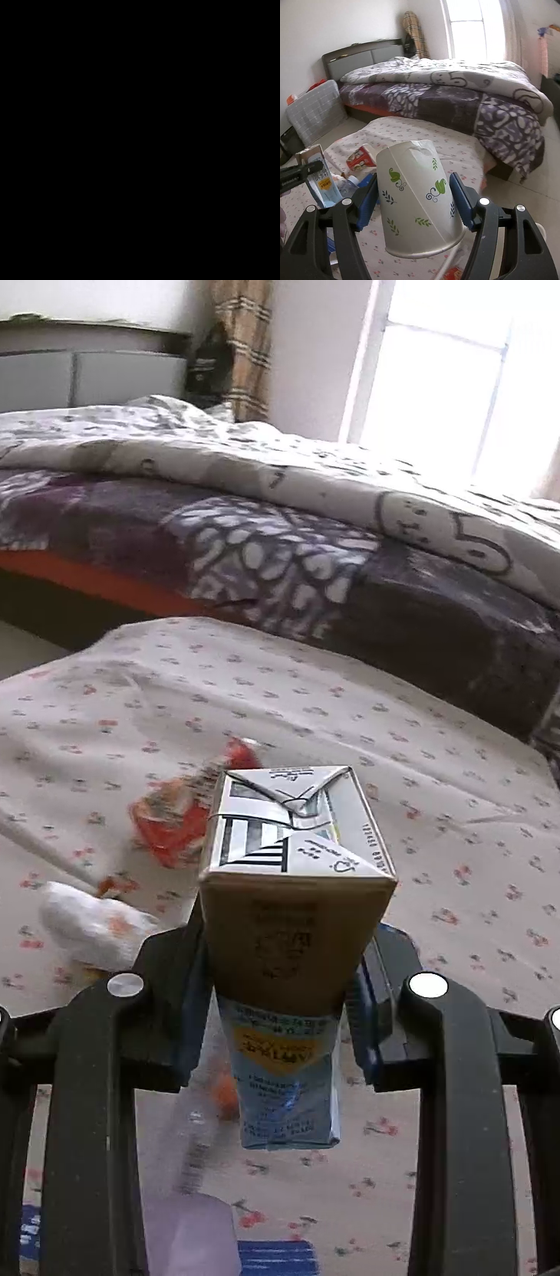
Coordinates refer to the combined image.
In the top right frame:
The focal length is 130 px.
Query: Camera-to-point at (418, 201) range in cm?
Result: About 7.9 centimetres.
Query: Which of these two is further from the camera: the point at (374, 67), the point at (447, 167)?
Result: The point at (374, 67).
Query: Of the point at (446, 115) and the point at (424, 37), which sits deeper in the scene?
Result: The point at (424, 37).
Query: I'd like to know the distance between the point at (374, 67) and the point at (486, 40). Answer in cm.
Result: About 194.8 centimetres.
